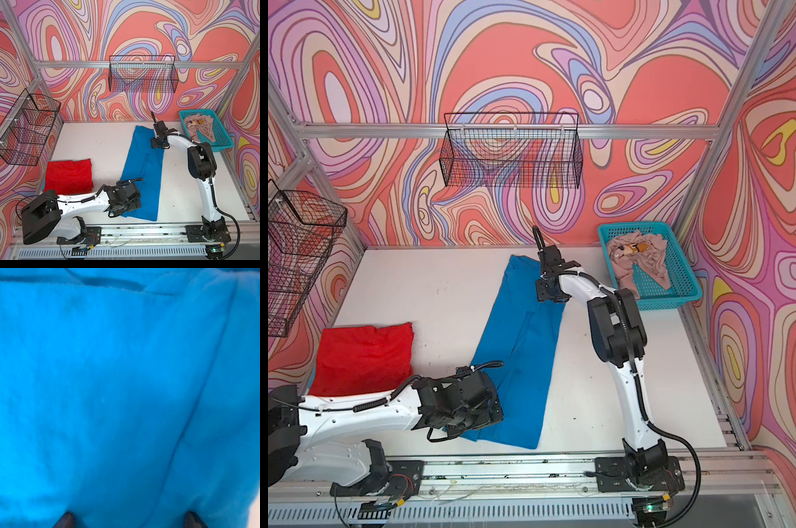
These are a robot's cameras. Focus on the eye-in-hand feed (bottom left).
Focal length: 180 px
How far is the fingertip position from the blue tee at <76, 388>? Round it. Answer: Distance is 0.07 m.
